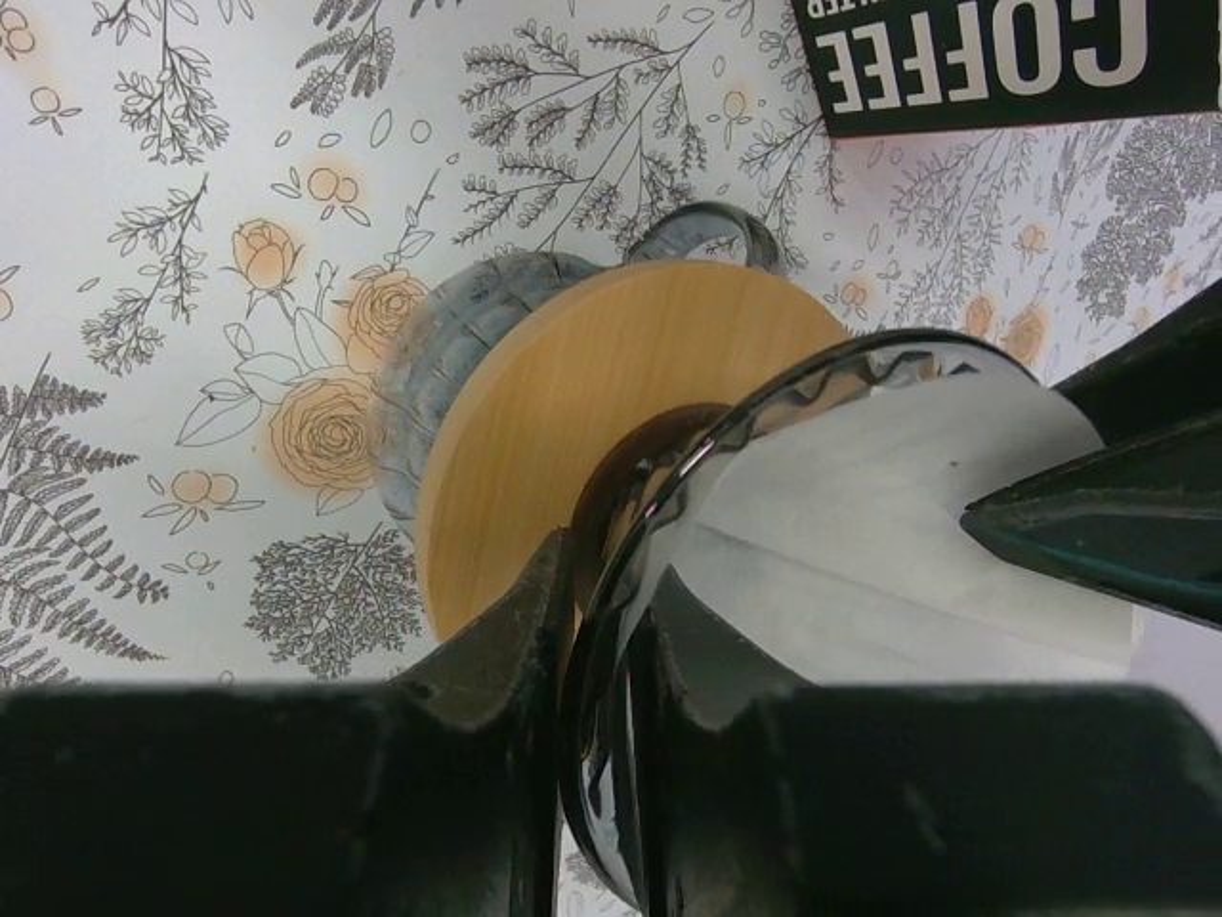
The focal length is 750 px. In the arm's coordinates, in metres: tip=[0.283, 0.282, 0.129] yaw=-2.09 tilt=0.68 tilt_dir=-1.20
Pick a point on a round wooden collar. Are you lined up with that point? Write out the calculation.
Round wooden collar: at (642, 342)
Going straight down, the gripper lands at: (526, 484)
Error right in the picture: about 0.033 m
Error up in the picture: about 0.031 m
Picture right, in the arm's axes = (cos(yaw), sin(yaw)) = (cos(-2.09), sin(-2.09)) = (-0.496, -0.868)
Picture up, in the arm's axes = (-sin(yaw), cos(yaw)) = (0.868, -0.496)
Move = error right * picture right + error up * picture up = 0.033 * (-0.496, -0.868) + 0.031 * (0.868, -0.496) = (0.011, -0.044) m
Goal = tip + move = (0.283, 0.282) + (0.011, -0.044) = (0.294, 0.238) m
Distance to move = sqrt(0.011^2 + (-0.044)^2) = 0.045 m
Lined up (within 0.02 m)? 0.045 >= 0.02, so no
